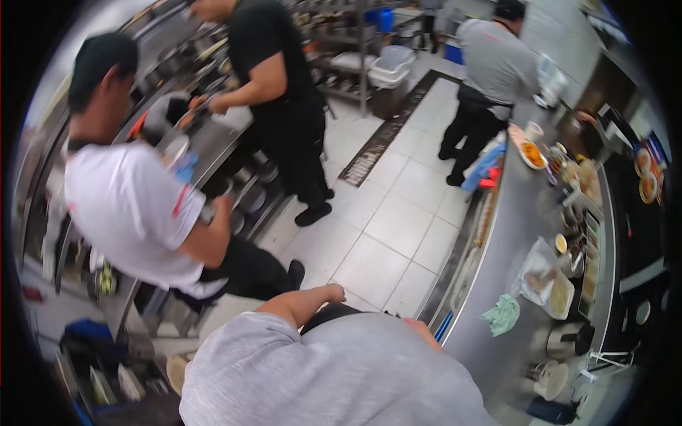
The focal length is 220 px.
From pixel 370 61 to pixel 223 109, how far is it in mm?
1367

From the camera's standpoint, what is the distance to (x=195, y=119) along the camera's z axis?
102.4 centimetres

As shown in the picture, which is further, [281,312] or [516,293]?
[516,293]

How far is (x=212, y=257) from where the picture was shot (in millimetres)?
465

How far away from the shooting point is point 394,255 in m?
1.498

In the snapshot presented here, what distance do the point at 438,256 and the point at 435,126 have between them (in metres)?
1.221

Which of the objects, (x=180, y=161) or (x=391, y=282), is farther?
(x=391, y=282)

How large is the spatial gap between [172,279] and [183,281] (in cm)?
4.3

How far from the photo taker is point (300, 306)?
0.405 metres

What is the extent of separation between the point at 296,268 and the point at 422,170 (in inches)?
49.67

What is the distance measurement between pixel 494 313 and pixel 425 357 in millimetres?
459

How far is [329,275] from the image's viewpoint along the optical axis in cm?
144.5

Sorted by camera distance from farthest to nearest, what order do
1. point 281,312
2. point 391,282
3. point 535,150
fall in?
1. point 391,282
2. point 535,150
3. point 281,312

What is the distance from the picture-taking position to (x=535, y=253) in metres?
0.492

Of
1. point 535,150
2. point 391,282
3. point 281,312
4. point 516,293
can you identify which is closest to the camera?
point 281,312

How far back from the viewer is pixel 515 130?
786 millimetres

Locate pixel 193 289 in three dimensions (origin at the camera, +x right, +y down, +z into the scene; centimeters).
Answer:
(-42.7, 20.0, 48.5)

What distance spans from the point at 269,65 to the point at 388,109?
157.5cm

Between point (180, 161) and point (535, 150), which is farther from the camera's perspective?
point (180, 161)

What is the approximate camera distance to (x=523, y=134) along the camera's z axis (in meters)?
0.805

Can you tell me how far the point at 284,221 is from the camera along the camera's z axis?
1633 millimetres

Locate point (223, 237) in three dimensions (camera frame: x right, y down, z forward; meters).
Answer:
(-0.312, 0.049, 0.500)

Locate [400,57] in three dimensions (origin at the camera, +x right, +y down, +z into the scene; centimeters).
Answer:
(49.7, -143.1, 149.3)
